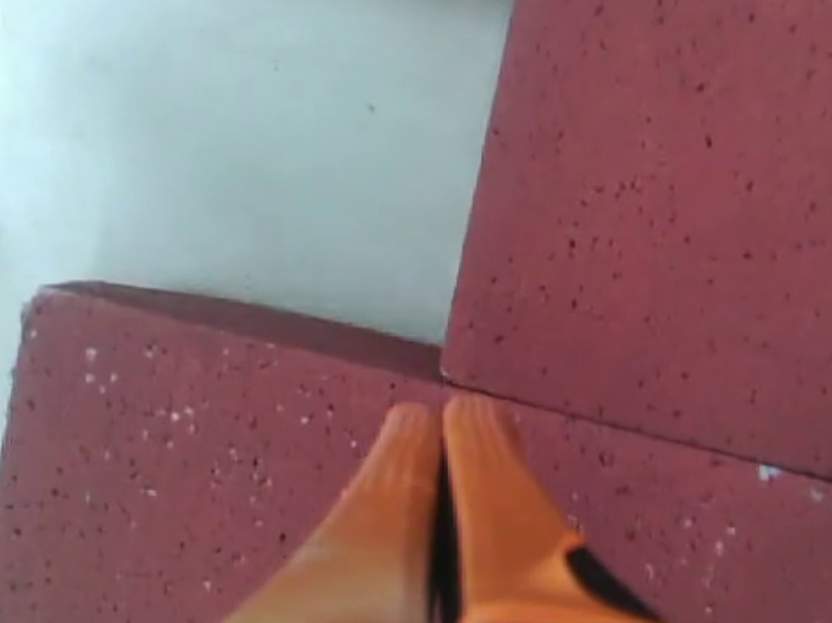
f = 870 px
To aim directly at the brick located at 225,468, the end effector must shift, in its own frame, down.
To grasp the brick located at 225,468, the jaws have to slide left.
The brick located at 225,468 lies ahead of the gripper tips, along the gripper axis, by 0.11 meters.
